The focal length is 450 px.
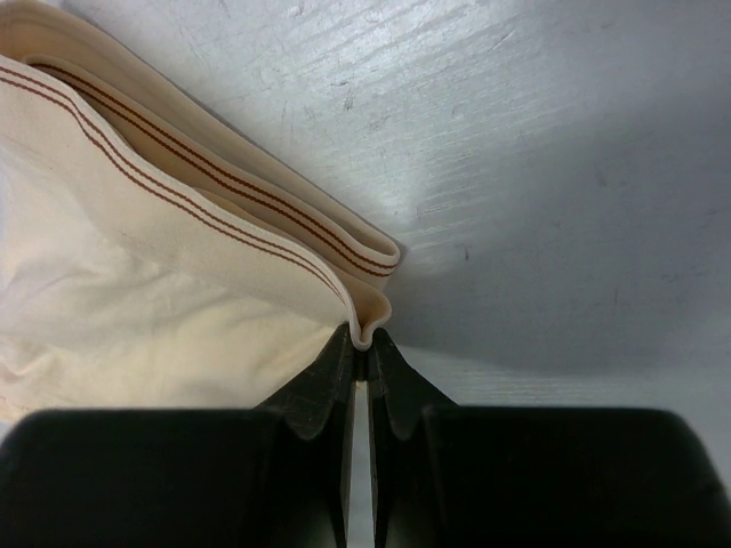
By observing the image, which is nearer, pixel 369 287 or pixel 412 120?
pixel 412 120

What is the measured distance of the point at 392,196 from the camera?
12.5 centimetres

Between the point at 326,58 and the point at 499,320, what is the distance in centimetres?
8.7

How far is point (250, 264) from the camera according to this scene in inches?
5.64

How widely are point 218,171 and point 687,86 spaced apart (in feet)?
0.38

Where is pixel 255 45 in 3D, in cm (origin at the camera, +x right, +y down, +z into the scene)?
(-2.8, -6.0, 11.7)

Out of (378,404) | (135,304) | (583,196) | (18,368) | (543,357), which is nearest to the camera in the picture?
(378,404)

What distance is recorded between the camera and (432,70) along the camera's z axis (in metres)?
0.11

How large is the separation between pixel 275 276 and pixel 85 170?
6.9cm

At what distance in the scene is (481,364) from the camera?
0.473ft

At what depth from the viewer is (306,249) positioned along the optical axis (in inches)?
5.29

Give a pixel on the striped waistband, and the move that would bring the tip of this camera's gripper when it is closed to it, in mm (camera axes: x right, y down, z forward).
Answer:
(229,194), offset (-37, -43, -14)

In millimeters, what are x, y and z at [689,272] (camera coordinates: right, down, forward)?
(79, -1, 108)

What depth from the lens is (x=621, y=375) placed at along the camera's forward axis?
12.9cm

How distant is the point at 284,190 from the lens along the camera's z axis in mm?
132

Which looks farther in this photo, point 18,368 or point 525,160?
point 18,368

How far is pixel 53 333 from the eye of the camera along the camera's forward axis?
18.5 cm

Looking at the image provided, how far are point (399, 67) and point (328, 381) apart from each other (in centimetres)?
7.5
